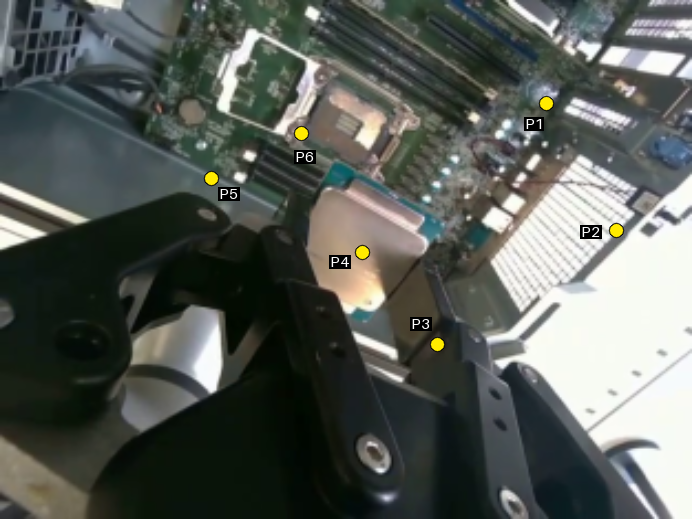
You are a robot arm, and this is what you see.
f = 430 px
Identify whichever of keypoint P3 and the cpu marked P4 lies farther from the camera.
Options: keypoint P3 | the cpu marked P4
the cpu marked P4
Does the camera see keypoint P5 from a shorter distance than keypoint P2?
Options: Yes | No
No
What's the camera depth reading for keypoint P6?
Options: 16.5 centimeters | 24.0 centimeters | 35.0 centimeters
35.0 centimeters
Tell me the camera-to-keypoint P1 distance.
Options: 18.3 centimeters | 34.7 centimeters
34.7 centimeters
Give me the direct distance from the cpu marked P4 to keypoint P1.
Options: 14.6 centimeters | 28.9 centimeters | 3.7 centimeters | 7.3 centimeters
28.9 centimeters
